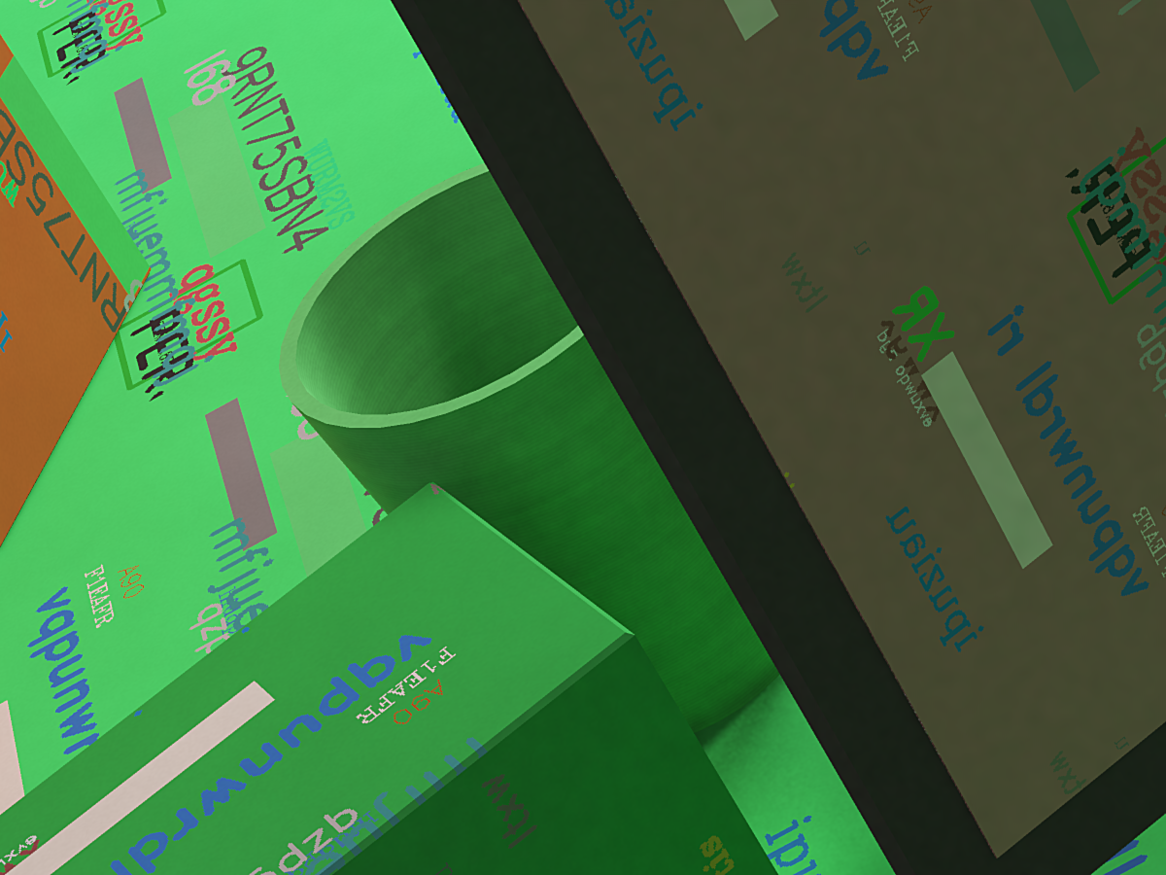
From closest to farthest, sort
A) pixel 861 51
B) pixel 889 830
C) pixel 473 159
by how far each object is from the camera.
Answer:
pixel 861 51 < pixel 889 830 < pixel 473 159

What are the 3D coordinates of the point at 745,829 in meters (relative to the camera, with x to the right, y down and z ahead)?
(0.023, 0.056, 0.617)

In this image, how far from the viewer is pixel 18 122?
2.847 ft

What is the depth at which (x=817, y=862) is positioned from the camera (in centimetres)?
66.0

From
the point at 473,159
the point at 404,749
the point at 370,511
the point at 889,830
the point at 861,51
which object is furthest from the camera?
the point at 473,159

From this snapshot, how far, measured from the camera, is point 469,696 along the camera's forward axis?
23.70 inches

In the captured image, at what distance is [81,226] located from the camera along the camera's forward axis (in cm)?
88.1

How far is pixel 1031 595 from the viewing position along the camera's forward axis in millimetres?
471

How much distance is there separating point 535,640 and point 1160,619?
143mm

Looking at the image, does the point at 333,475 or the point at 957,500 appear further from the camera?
the point at 333,475

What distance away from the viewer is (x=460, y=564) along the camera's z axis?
0.628m

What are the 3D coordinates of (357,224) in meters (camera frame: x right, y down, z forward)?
(-0.046, -0.044, 0.877)

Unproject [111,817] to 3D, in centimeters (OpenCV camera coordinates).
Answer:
(-6.8, 5.5, 61.9)

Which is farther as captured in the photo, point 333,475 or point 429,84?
point 429,84

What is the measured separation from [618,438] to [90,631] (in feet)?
0.583

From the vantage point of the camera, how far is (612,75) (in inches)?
16.71

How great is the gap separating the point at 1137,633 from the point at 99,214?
44.3 centimetres

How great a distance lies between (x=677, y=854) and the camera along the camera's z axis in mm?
613

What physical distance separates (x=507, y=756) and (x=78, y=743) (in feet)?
0.660

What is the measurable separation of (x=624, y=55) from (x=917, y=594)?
75 mm

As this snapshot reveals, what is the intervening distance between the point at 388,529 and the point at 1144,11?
0.219 meters

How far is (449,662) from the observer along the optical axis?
61.0 centimetres

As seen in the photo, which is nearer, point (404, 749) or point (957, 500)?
point (957, 500)
